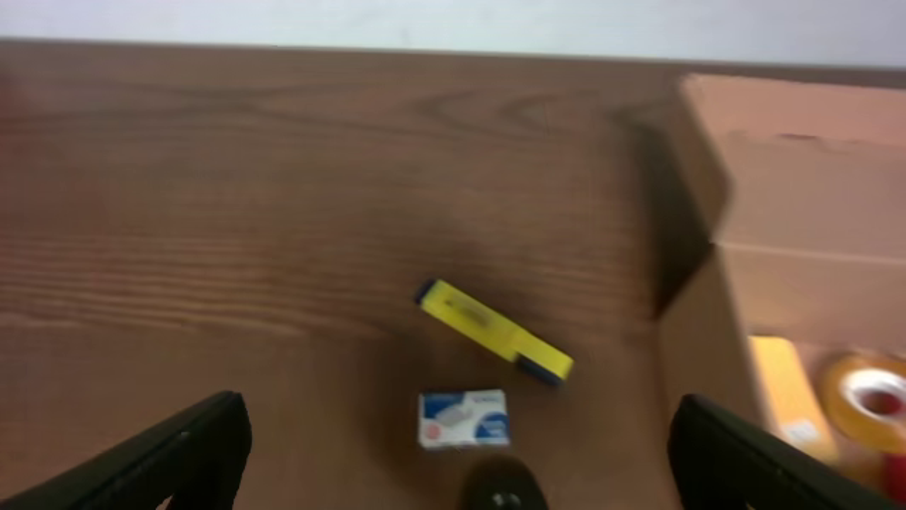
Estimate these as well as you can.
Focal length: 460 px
[request] If this photo were flipped upside down, would the tape roll near <864, 387> appear below the yellow highlighter near <442, 299>?
[reply] no
[request] With x increasing rightward, is the step dx from the image centre to the tape roll near <864, 387> positive?
[reply] yes
[request] If the photo were read like a map with north at the top, which of the yellow highlighter near <442, 299> or the tape roll near <864, 387> would be further south?
[reply] the tape roll
[request] To push the yellow highlighter near <442, 299> toward the tape roll near <864, 387>, should I put my hand on the left or right side of the yellow highlighter near <442, 299>, as seen from the camera?
[reply] left
